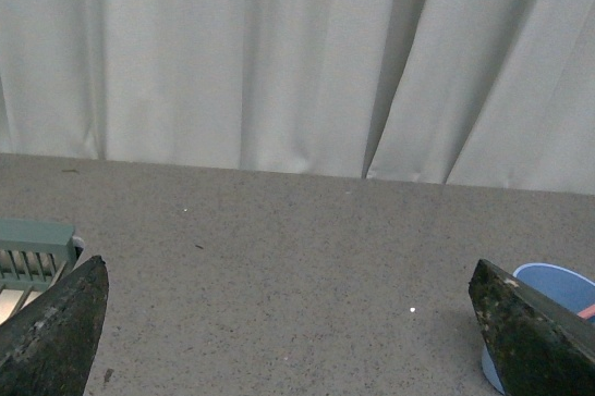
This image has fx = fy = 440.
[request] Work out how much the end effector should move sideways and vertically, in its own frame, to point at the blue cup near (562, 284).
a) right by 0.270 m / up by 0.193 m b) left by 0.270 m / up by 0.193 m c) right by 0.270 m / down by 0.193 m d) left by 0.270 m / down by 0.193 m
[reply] c)
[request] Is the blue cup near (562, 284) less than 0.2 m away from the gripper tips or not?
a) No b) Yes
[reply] a)
